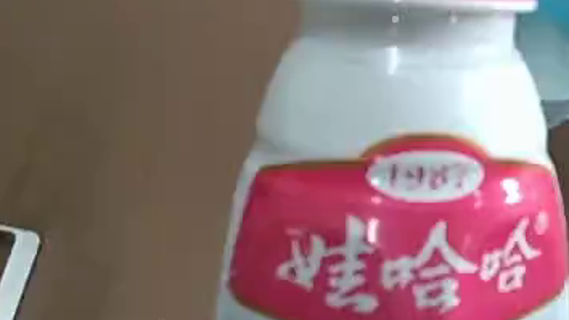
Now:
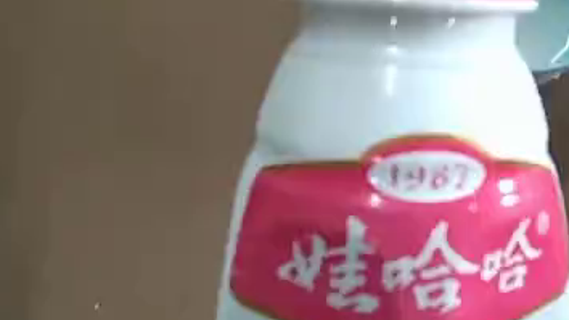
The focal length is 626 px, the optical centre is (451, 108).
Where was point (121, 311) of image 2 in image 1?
out of view
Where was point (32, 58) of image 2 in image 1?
[114, 105]
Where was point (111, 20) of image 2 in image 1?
[184, 74]
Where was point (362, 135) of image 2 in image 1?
moved
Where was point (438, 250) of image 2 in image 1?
moved
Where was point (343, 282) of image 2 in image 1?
moved
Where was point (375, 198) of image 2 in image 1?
moved
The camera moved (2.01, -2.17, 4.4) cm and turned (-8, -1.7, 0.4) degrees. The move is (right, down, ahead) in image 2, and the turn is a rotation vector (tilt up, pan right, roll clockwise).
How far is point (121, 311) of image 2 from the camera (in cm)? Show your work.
In image 1: out of view, so can't triangulate
Depth ~ 24.0 cm
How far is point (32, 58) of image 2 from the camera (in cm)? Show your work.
In image 1: (114, 105)
Lens distortion: small
With the camera's turn undone = (114, 105) rotated by (8, 1.7, -0.4) degrees = (134, 20)
Disparity in x = 134 - 32 = 102 px
Pixels from centre = 134 - 451 = -317 px
Depth = (focal length * move right - pixels from centre * move ahead) / disparity = (626 * 2.01 - (-317) * 4.4) / 102 = (1258.26 - (-1394.8)) / 102 = 2653.06 / 102 = 26.0 cm
